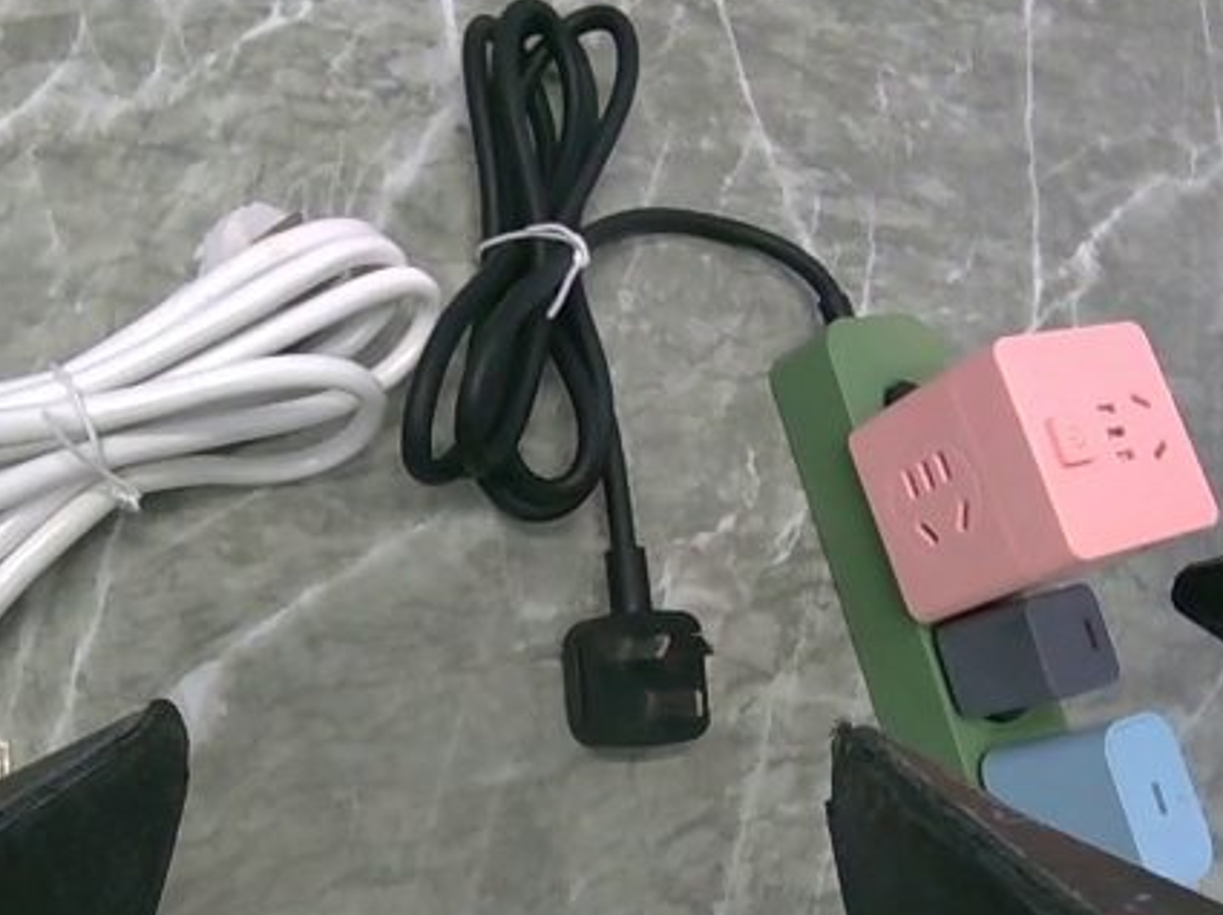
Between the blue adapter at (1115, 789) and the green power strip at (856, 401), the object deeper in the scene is the green power strip.
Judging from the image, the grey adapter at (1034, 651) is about 4.3 centimeters long.
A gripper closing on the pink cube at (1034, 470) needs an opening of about 5.7 centimeters.
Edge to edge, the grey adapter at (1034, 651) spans 2.8 centimeters.
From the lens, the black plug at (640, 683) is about 28.8 centimeters away.
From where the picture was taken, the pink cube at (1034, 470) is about 27.0 centimeters away.
